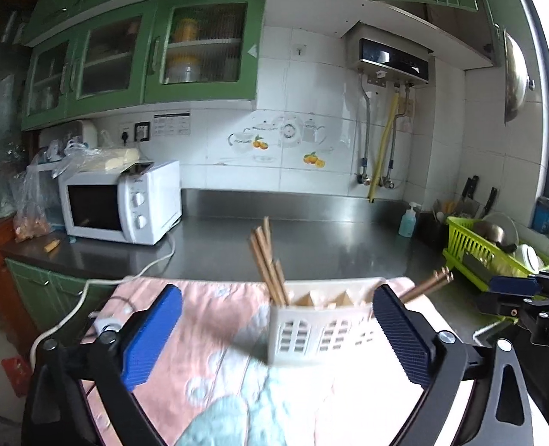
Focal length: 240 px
In terms of distance to the camera, which is greater: pixel (393, 61) or pixel (369, 379)?

Pixel (393, 61).

In terms of distance to the camera, which is greater: pixel (312, 57) or pixel (229, 41)?

Pixel (312, 57).

In terms of distance to the camera, which is greater: pixel (247, 23) or pixel (285, 61)?

Pixel (285, 61).

